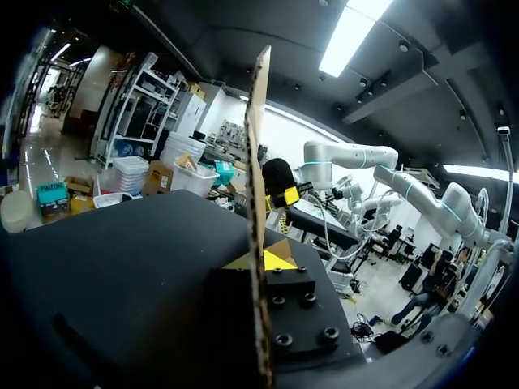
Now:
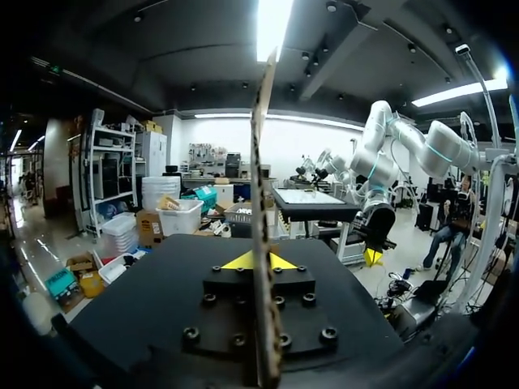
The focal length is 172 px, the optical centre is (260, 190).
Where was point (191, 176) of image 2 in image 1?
[214, 149]
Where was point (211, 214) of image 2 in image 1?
[221, 189]
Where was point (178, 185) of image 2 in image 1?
[200, 152]
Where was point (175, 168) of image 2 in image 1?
[203, 136]
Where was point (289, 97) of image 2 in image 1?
[333, 115]
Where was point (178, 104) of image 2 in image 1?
[229, 79]
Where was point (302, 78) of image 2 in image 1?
[353, 102]
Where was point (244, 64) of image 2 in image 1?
[305, 67]
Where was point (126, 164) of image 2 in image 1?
[159, 114]
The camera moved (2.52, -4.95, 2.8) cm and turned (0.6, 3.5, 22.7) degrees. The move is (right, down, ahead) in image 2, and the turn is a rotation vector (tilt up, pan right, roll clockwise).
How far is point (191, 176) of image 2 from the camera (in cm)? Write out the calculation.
Same point in image 1: (214, 149)
Lens distortion: small
With the camera's turn undone = (214, 149) rotated by (-0.6, -3.5, -22.7) degrees = (191, 173)
Parallax in y = 173 - 176 = -3 px, too small to triangulate
Depth by eye ≈ 447.3 cm
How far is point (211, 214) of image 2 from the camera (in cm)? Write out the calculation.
Same point in image 1: (221, 189)
Lens distortion: small
With the camera's turn undone = (221, 189) rotated by (-0.6, -3.5, -22.7) degrees = (213, 208)
Parallax in y = 208 - 214 = -6 px, too small to triangulate
Depth by eye ≈ 156.9 cm
